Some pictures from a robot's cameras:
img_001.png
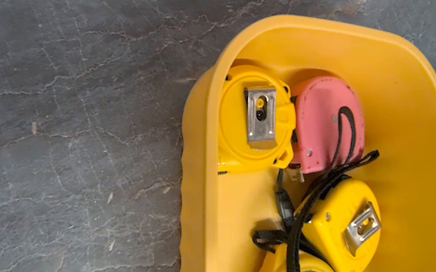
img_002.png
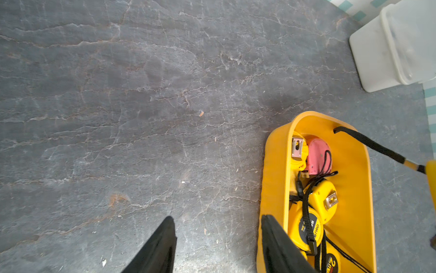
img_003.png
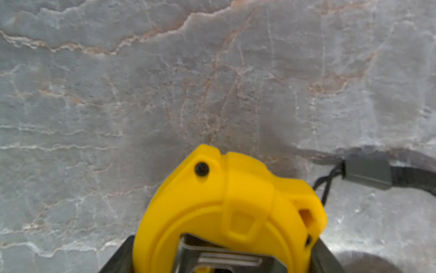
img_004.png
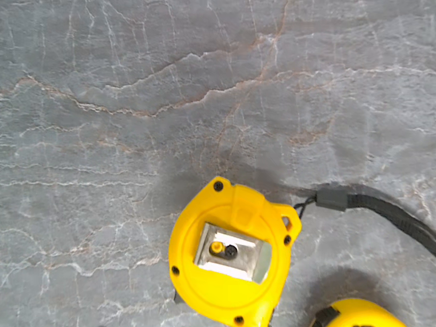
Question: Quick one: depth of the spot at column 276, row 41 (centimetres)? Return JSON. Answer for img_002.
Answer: {"answer_cm": 30.9}

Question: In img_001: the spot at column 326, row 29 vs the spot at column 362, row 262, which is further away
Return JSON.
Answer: {"answer": "spot at column 362, row 262"}

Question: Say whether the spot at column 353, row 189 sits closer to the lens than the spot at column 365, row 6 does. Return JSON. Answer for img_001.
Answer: {"answer": true}

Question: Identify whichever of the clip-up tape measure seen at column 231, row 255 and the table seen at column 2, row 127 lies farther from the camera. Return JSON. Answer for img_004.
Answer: {"answer": "table"}

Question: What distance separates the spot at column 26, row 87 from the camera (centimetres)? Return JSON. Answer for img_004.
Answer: {"answer_cm": 18.6}

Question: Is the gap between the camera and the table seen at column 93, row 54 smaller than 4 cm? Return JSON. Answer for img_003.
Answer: {"answer": false}

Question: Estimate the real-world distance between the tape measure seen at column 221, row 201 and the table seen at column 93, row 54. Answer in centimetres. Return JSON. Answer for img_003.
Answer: {"answer_cm": 7.0}

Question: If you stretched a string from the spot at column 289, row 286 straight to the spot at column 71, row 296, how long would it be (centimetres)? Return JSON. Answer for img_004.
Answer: {"answer_cm": 11.8}

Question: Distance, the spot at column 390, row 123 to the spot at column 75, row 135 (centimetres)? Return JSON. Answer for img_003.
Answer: {"answer_cm": 12.5}

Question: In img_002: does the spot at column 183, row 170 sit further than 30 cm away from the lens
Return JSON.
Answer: {"answer": false}

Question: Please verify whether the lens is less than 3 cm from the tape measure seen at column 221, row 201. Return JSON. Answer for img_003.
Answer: {"answer": false}

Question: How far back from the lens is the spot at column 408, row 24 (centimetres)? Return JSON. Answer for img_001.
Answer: {"answer_cm": 31.5}

